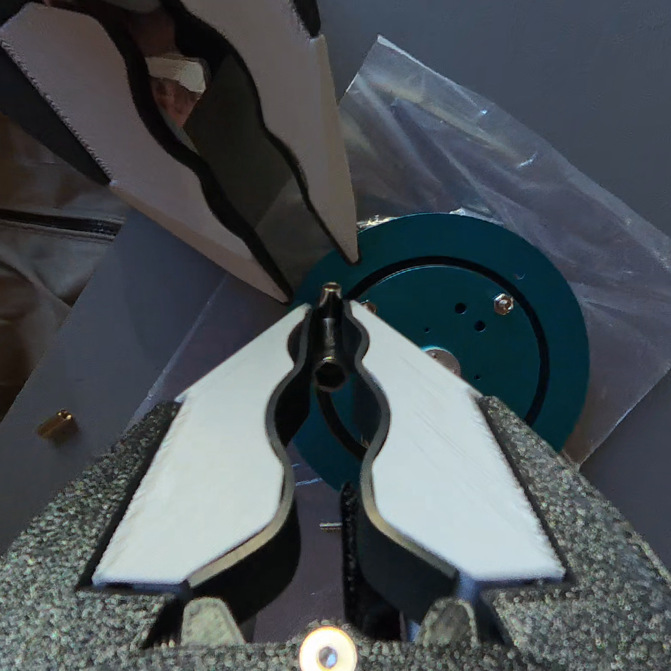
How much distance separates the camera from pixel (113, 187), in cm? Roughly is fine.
14 cm
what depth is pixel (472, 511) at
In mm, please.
71 mm
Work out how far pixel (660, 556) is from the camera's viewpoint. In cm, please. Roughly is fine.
22 cm
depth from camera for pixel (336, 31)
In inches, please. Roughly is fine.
7 in
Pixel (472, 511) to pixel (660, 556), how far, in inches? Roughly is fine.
8 in
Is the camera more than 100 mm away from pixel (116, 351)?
Yes
